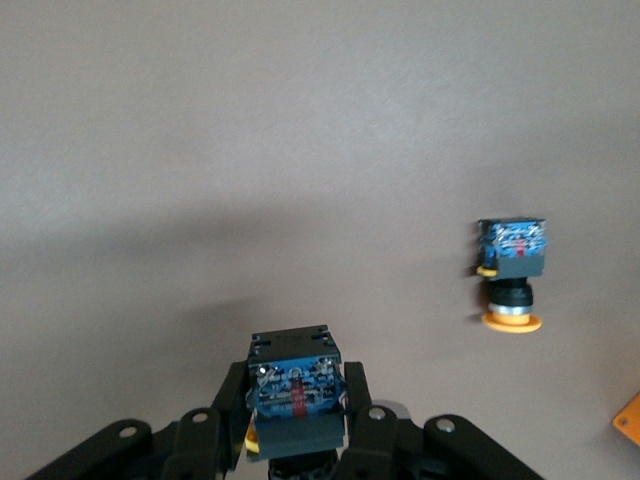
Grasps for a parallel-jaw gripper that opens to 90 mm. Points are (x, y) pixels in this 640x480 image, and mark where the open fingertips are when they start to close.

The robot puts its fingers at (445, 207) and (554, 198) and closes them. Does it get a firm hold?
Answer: No

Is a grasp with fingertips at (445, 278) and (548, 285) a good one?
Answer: Yes

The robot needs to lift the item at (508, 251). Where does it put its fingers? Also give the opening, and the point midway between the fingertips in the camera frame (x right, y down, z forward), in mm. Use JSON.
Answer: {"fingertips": [[447, 273], [554, 262]], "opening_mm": 80, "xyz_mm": [130, 19, 279]}

